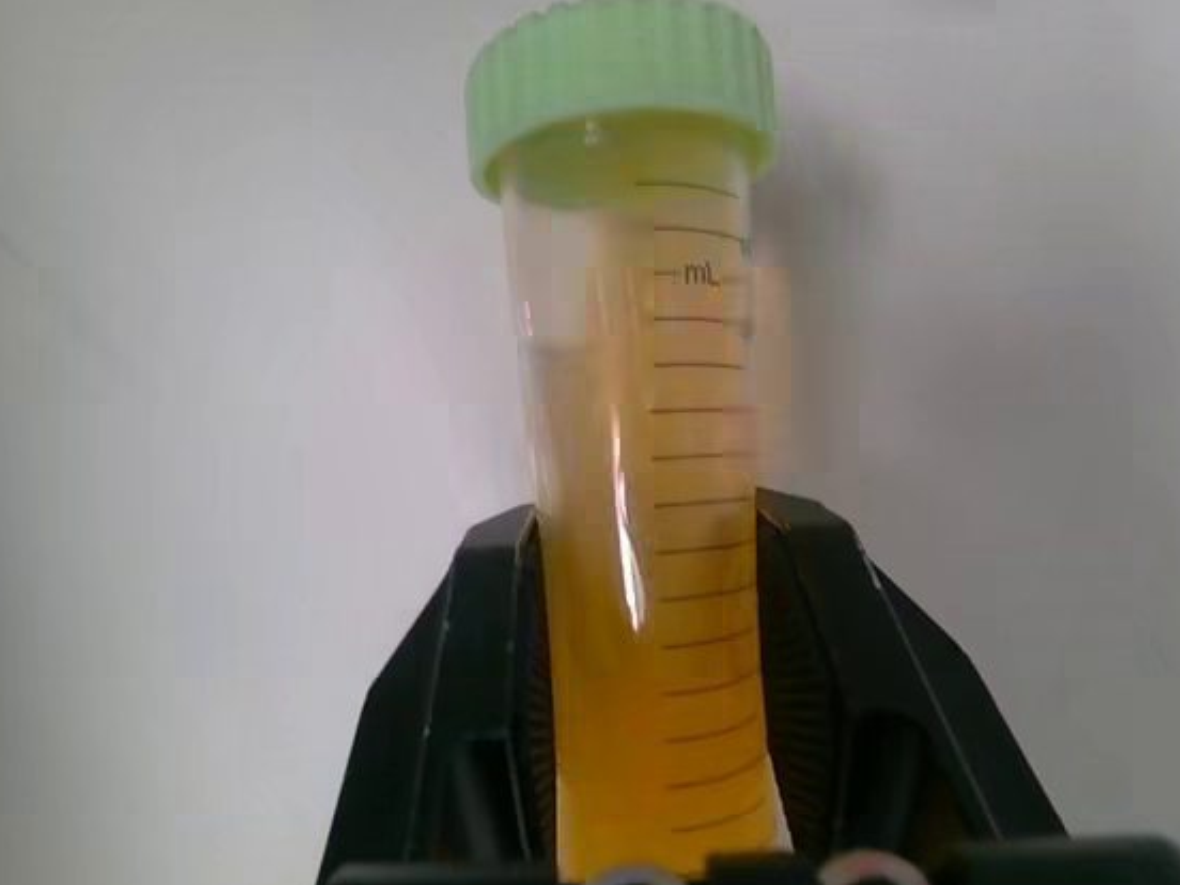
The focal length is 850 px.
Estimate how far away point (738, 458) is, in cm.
9.2
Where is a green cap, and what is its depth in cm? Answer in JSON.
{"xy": [597, 56], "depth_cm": 8.1}
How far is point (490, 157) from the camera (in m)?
0.09
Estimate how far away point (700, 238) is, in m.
0.09
